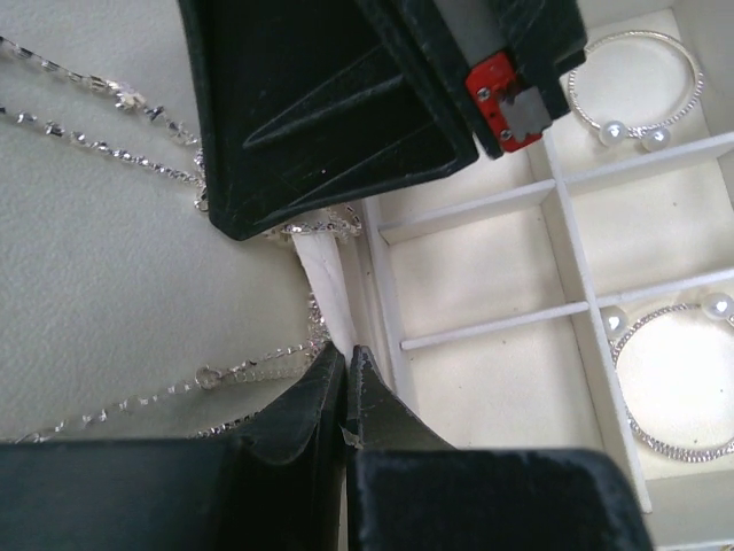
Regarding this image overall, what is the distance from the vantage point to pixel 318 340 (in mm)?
153

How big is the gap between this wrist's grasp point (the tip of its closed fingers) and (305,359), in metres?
0.01

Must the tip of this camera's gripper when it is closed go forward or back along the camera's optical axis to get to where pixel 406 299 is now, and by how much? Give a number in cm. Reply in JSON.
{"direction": "forward", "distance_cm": 8.2}

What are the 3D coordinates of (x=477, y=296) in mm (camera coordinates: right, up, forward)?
(52, -9, 224)

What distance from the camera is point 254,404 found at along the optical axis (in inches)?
4.91

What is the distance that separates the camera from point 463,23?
0.07m

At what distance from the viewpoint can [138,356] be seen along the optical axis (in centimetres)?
9.4

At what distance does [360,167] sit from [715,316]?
7.52 inches

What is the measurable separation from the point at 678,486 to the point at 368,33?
224 mm

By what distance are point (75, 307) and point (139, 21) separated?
0.250ft

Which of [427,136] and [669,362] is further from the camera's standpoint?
[669,362]

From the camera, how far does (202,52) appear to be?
3.33 inches

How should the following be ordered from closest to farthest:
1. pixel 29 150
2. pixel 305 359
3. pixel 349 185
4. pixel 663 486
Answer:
pixel 29 150, pixel 349 185, pixel 305 359, pixel 663 486

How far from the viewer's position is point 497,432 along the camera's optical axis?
0.21 meters

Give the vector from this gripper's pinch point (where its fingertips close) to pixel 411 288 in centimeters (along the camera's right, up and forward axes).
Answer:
(2.7, 2.0, 8.2)

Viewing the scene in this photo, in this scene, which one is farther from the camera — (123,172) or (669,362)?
(669,362)

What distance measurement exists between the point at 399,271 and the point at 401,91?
0.14m

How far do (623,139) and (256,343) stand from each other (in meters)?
0.20

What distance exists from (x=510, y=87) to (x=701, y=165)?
0.19 meters

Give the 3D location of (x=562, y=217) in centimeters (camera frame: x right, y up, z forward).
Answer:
(8.4, 2.8, 19.9)

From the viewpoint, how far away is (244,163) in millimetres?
111

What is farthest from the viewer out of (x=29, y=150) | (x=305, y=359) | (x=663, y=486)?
(x=663, y=486)

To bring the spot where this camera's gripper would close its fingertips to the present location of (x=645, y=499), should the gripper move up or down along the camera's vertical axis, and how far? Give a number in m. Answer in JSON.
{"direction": "down", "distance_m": 0.064}

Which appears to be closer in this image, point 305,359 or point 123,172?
point 123,172

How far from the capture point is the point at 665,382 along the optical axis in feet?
0.68

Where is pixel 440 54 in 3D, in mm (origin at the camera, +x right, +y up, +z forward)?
(11, 38, 75)

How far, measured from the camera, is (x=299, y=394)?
0.10 meters
